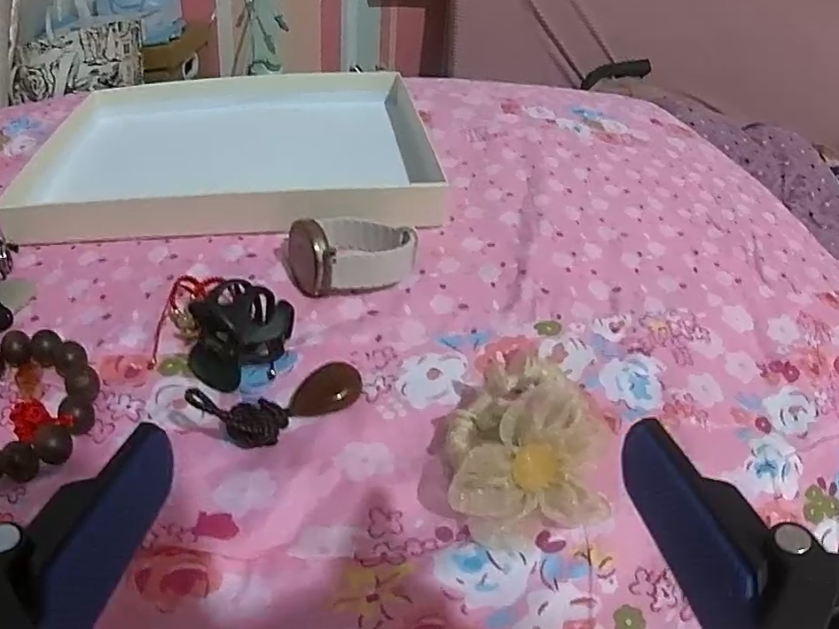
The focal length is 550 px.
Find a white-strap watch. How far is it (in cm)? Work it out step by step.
Pixel: (336, 255)
Endpoints: (286, 258), (416, 255)
Apparent size = √((416 - 286)² + (258 - 255)²) = 130 px
Actual size ≈ 7.7 cm
Distance = focal length · actual size / apparent size = 550 · 7.7 / 130 = 32.6 cm
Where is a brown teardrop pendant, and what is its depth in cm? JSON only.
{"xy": [336, 383], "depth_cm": 25.6}
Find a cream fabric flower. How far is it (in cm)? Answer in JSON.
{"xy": [523, 443], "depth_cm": 20.7}
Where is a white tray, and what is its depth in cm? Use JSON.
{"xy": [223, 154], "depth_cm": 45.4}
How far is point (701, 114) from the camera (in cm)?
96.9
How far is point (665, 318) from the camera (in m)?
0.309
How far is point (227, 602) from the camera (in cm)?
16.7
